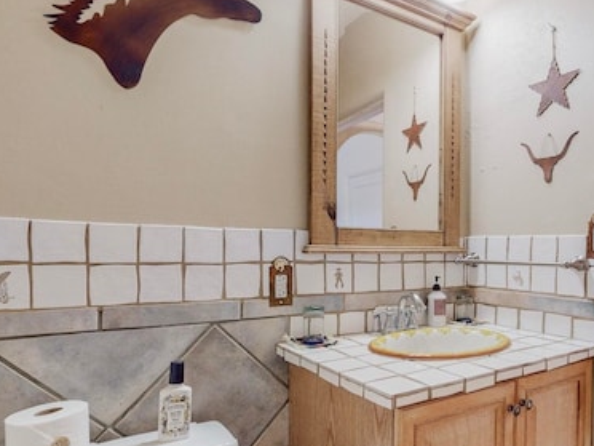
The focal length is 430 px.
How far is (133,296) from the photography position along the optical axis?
44.6 inches

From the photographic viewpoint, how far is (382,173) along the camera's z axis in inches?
59.9

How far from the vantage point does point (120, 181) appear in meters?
1.15

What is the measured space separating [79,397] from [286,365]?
503 mm

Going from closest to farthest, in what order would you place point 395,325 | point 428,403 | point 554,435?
point 428,403 → point 554,435 → point 395,325

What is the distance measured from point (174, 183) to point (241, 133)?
9.3 inches

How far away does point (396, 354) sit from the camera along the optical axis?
1.09 meters

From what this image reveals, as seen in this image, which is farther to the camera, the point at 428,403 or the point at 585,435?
the point at 585,435

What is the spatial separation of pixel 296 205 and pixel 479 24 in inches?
42.6

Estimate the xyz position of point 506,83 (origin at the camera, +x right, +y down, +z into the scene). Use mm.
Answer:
(788, -519, 1515)

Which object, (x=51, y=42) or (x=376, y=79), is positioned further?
(x=376, y=79)

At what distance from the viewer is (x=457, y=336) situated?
1341 mm

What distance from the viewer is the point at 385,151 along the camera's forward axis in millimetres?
1527

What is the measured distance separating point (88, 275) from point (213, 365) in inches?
14.7

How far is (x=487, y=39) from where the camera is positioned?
1614 millimetres

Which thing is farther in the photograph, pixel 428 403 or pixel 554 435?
pixel 554 435

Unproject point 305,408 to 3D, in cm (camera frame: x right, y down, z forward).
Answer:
(3, 51, 117)

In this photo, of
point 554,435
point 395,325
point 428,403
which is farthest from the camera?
point 395,325

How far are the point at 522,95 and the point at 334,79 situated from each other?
2.26ft

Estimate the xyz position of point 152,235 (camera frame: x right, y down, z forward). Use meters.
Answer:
(-0.35, 0.04, 1.16)

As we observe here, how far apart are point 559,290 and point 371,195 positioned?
71 centimetres

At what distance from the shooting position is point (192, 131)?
1227mm

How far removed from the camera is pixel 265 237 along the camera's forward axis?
50.7 inches
